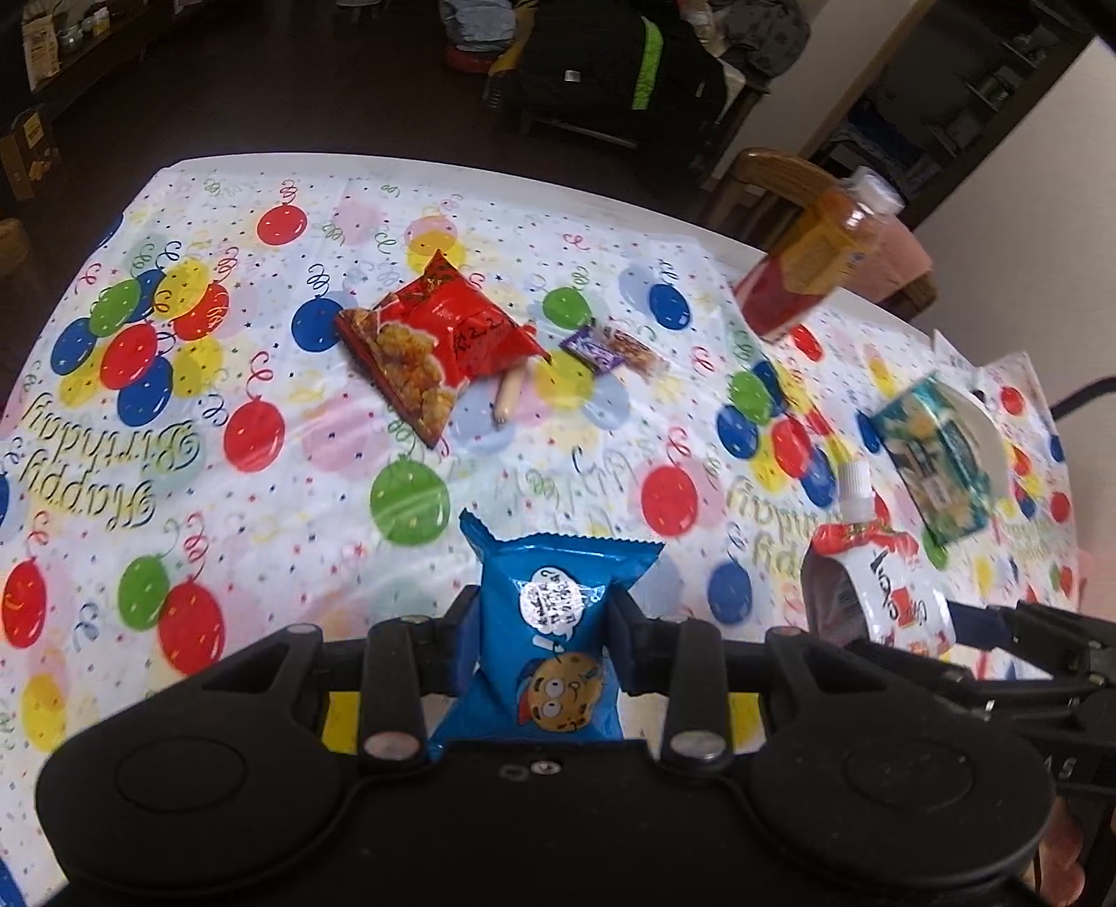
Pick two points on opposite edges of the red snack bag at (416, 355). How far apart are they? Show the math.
True size ≈ 8.3 cm
Endpoints: (378, 387), (486, 297)
Size in the image = √((486 - 378)² + (387 - 297)²) = 141 px
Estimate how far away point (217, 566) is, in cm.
23.4
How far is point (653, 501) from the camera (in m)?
0.33
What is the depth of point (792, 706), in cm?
7.0
